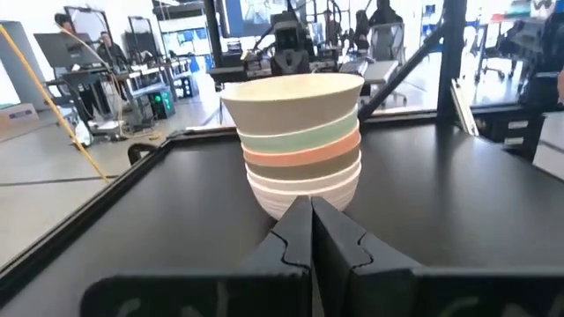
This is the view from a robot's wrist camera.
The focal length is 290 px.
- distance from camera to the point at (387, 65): 134.8 cm
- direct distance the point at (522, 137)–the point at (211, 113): 464.2 cm
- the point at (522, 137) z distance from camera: 72.9 cm
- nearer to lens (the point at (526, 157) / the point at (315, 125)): the point at (315, 125)
